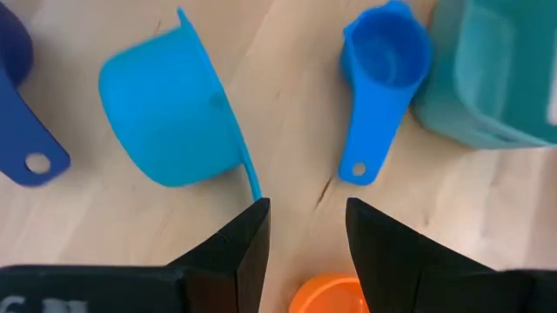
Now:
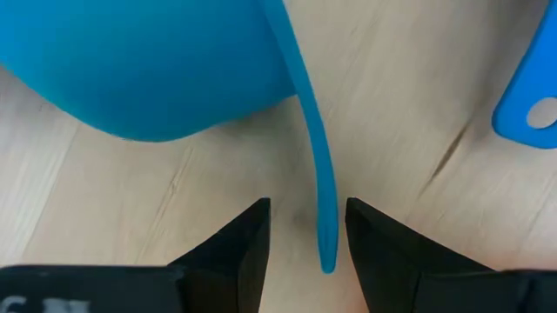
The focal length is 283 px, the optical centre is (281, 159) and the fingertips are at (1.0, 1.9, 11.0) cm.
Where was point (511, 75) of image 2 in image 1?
[343, 147]
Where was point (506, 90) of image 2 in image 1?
[342, 155]
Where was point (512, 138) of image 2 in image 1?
[348, 181]
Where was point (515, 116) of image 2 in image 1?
[347, 170]
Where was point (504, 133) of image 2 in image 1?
[344, 178]
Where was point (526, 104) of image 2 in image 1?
[351, 164]
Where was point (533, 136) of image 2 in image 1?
[356, 179]
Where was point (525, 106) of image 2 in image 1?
[350, 165]
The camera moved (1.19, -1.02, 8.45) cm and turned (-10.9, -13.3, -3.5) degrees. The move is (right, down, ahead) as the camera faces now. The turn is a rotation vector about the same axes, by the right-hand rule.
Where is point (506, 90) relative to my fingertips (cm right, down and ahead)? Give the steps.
Same point in image 1: (342, 155)
Lens distortion: small
Without the rotation = (342, 155) rotated by (10.9, 13.3, 3.5) degrees = (420, 104)
Shift in x = 420 - 506 = -86 px
Pixels from centre = 420 - 281 = 139 px
Depth = (focal length × move right - pixels from centre × move ahead) / shift = (283 × 1.19 - 139 × 8.45) / (-86) = (336.77 - 1174.55) / (-86) = -837.78 / (-86) = 9.7 cm
Right of the camera ≈ 7.9 cm
Down from the camera ≈ -2.4 cm
From the fingertips = (right, down, depth) - fingertips = (7.9, -2.4, 9.7) - (1.0, 1.9, 11.0) = (6.9, -4.3, -1.3) cm
Between the fingers? no
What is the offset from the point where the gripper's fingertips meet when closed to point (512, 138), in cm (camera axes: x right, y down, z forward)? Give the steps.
Same point in image 1: (348, 181)
Lens distortion: small
Without the rotation = (348, 181) rotated by (10.9, 13.3, 3.5) degrees = (423, 133)
Shift in x = 423 - 512 = -89 px
Pixels from centre = 423 - 281 = 142 px
Depth = (focal length × move right - pixels from centre × move ahead) / shift = (283 × 1.19 - 142 × 8.45) / (-89) = (336.77 - 1199.9) / (-89) = -863.13 / (-89) = 9.7 cm
Right of the camera = (x - centre x) × depth / focal length = (512 - 281) × 9.7 / 283 = 7.9 cm
Down from the camera = (y - centre y) × depth / focal length = (138 - 159) × 9.7 / 283 = -0.7 cm
From the fingertips = (right, down, depth) - fingertips = (7.9, -0.7, 9.7) - (1.0, 1.9, 11.0) = (6.9, -2.6, -1.3) cm
Between the fingers? no
